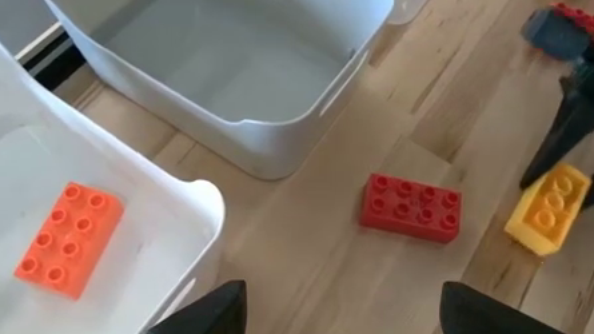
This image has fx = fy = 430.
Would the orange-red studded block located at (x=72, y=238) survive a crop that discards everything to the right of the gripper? Yes
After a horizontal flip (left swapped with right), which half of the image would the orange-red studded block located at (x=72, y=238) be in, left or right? Right
